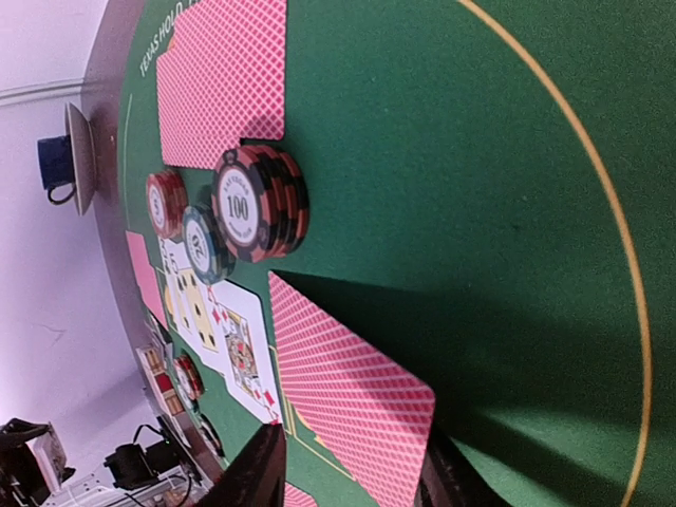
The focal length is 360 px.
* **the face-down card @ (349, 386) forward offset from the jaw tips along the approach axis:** 2.0cm
